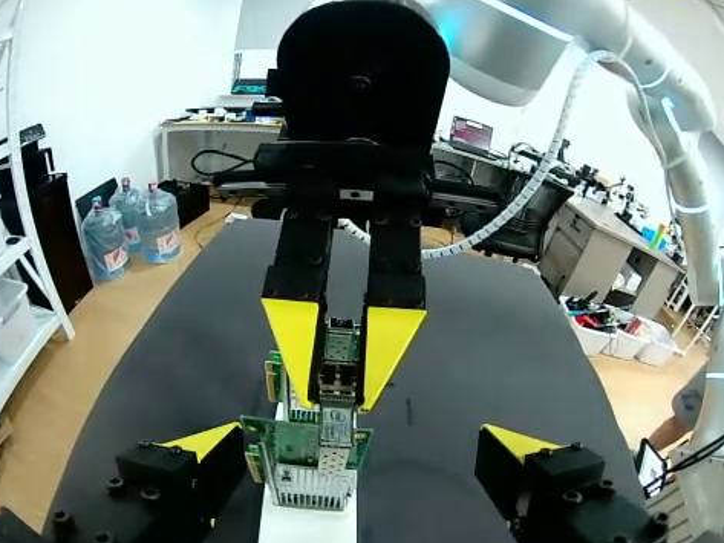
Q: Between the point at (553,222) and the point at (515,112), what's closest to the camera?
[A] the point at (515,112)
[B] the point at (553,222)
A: B
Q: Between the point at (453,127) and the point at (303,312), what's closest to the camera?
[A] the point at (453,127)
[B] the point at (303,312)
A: B
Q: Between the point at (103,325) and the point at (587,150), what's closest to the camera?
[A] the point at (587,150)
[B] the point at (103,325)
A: B
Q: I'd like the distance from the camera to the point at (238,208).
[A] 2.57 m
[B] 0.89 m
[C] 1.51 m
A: A
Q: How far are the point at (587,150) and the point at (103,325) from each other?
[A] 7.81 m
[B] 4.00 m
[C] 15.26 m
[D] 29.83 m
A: B
